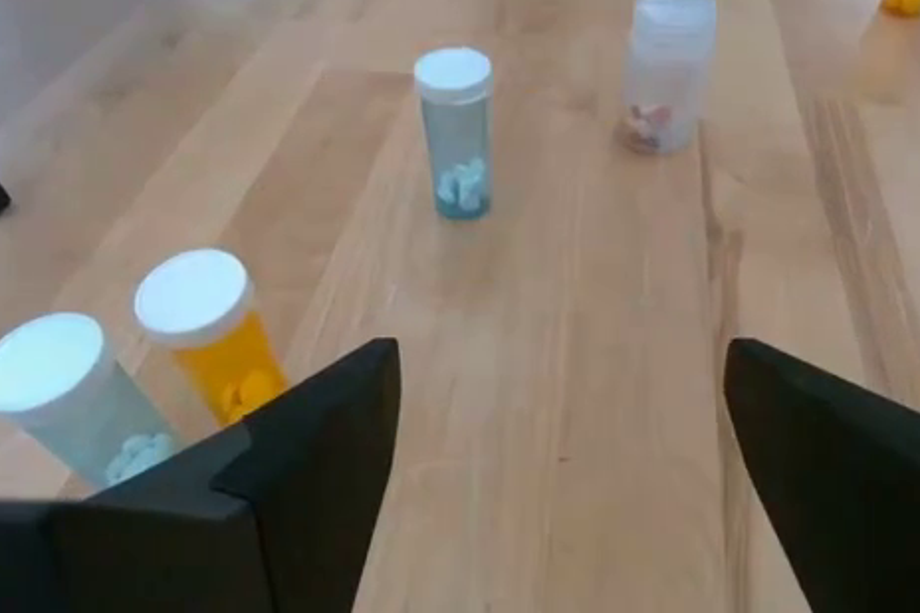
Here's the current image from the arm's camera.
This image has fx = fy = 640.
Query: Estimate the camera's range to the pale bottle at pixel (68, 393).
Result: 5.3 inches
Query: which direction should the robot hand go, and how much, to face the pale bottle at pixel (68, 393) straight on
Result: Left by 4.0 inches, then down by 0.7 inches
